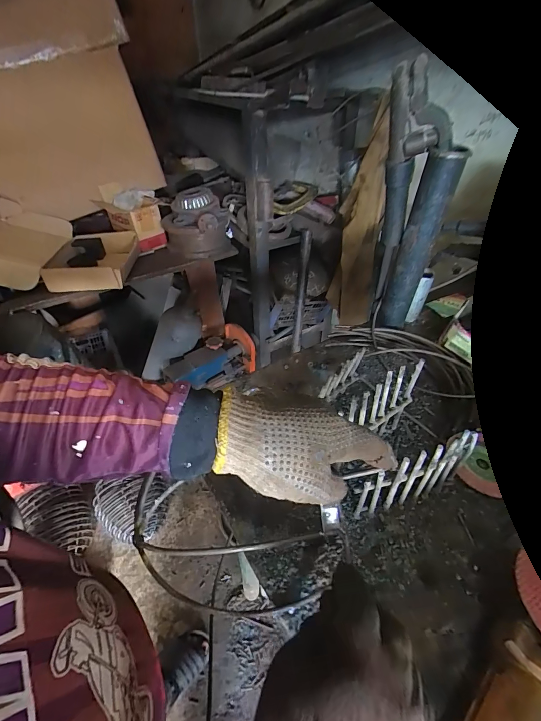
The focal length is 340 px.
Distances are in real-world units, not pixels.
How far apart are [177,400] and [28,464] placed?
0.12m

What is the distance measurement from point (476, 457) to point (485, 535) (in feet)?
0.32

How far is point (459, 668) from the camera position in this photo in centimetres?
29.5

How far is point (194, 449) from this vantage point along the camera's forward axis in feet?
0.79

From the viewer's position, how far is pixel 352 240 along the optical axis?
1.14 meters

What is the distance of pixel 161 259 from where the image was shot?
1.20m

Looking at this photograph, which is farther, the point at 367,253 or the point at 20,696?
the point at 367,253

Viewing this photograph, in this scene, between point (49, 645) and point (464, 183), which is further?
point (464, 183)

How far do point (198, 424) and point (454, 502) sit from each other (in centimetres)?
34.1

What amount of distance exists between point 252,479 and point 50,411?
0.15 m

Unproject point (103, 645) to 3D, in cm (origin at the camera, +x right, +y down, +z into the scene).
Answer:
(-11.5, 19.7, 23.3)

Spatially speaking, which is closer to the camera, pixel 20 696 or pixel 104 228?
pixel 20 696

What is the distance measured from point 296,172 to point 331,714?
1774 millimetres

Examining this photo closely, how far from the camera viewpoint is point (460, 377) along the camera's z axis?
53.9 centimetres

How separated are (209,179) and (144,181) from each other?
0.60 metres

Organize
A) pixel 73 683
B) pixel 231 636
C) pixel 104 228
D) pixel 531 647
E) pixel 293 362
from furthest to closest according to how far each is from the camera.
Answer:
1. pixel 104 228
2. pixel 231 636
3. pixel 293 362
4. pixel 531 647
5. pixel 73 683

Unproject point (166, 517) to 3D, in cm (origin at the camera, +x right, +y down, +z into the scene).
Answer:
(-38.9, 58.8, 126.0)

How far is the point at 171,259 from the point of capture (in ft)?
3.88

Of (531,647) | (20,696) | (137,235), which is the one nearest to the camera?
(20,696)

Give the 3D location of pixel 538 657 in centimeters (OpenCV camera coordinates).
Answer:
(19.6, 21.8, 24.7)

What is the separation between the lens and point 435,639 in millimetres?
309

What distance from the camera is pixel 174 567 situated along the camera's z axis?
44.44 inches

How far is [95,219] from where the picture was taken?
129.3cm
